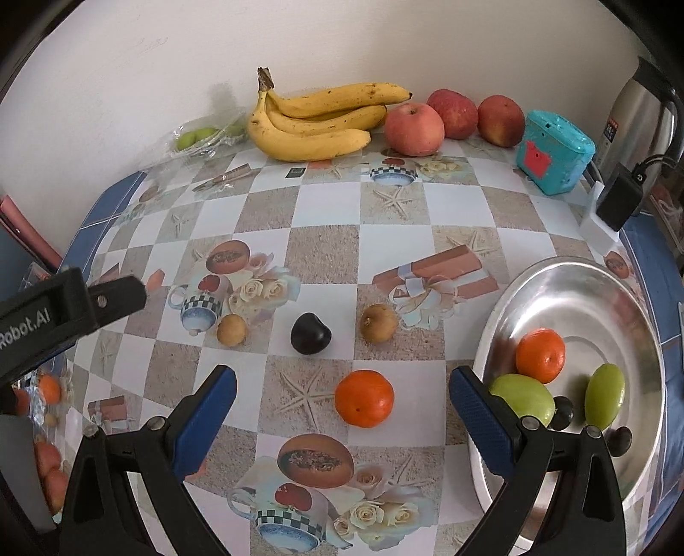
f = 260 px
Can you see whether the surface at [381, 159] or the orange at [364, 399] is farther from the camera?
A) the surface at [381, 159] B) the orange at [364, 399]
A)
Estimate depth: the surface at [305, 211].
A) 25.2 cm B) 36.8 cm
A)
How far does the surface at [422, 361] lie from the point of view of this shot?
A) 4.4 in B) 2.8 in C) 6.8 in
C)
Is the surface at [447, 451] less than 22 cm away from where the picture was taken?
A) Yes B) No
A)
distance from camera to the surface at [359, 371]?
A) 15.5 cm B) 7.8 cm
A)
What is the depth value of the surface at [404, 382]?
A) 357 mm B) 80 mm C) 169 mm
C)
